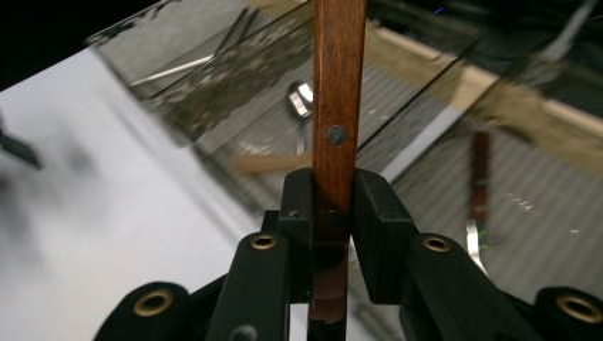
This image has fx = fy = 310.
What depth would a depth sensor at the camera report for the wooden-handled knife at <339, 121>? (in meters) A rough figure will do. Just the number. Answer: 0.08
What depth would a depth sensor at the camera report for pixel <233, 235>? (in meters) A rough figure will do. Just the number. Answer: 0.28
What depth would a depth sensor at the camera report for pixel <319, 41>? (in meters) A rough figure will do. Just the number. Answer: 0.08
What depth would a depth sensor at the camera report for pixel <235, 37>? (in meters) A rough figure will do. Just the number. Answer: 0.45
